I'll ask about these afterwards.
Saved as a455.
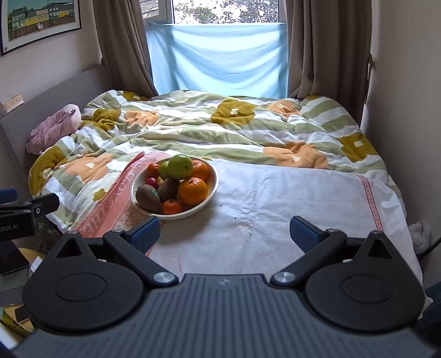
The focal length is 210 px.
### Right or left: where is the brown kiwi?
left

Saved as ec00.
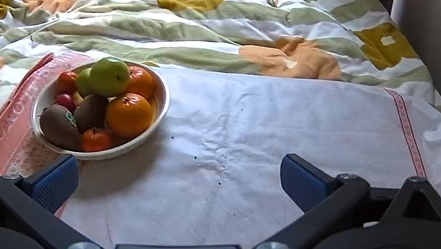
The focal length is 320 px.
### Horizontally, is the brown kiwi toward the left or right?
left

